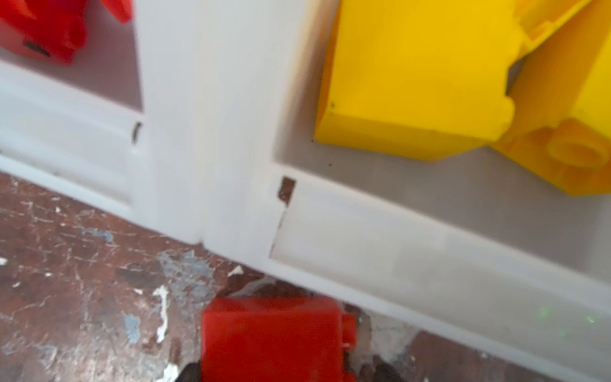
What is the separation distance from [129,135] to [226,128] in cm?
2.5

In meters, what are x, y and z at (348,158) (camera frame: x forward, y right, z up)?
(0.105, 0.013, 0.009)

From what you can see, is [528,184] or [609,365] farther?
[528,184]

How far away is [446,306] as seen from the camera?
0.070 metres

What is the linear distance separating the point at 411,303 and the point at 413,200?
0.041 m

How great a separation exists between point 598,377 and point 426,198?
0.175 feet

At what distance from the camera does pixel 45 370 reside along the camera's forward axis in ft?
0.323

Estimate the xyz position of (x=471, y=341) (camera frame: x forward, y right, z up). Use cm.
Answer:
(7.5, 3.6, -3.1)

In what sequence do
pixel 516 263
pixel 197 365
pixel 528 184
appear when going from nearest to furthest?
pixel 516 263 → pixel 197 365 → pixel 528 184

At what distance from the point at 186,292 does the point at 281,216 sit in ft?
0.195

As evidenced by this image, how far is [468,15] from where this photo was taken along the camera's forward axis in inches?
2.97

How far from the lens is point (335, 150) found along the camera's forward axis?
10.4cm

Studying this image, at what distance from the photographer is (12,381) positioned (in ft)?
0.320

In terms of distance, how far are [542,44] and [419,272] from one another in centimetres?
7.7

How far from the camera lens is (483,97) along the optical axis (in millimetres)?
75

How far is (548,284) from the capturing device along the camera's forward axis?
64 millimetres

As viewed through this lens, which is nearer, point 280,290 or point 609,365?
point 609,365

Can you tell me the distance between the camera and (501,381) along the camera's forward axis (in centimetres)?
10.8

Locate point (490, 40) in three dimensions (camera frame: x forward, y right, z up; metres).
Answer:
(0.076, 0.041, 0.031)

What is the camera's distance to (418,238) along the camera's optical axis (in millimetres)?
62

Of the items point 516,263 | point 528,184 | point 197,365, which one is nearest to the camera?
point 516,263

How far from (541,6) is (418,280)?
0.077 m

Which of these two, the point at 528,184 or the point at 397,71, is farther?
the point at 528,184
